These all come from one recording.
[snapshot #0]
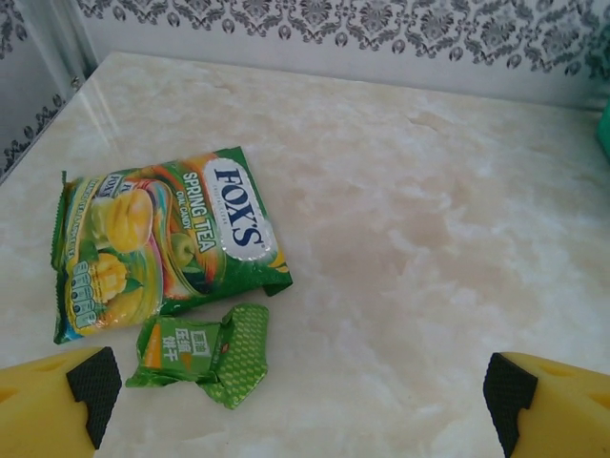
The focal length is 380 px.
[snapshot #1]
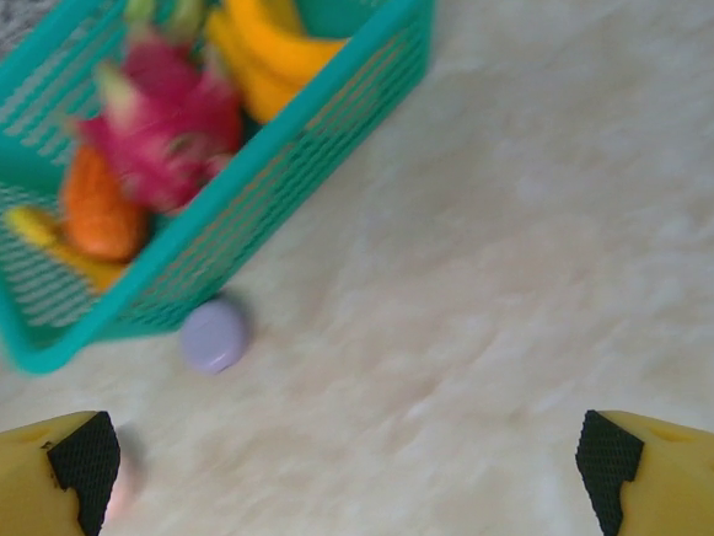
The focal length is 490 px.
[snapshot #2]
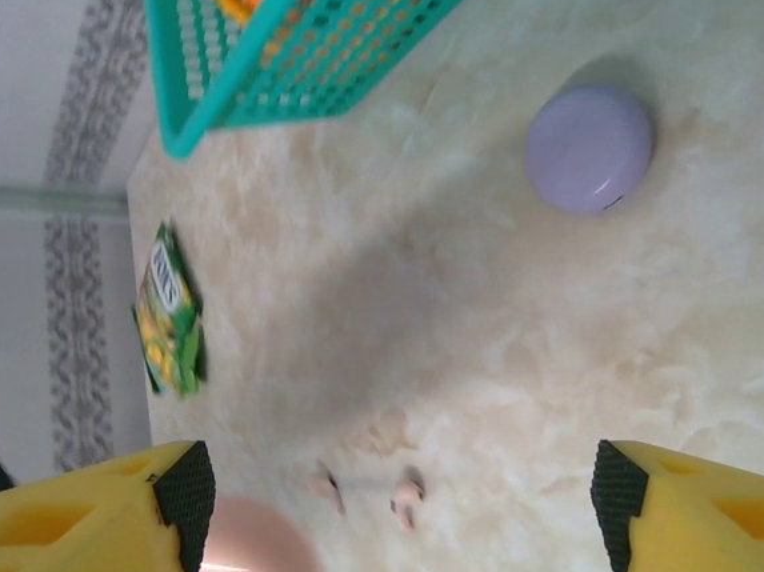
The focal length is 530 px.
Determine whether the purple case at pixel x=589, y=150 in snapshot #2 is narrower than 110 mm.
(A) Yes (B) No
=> A
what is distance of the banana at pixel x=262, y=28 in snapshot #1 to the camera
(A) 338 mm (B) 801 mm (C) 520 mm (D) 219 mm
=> A
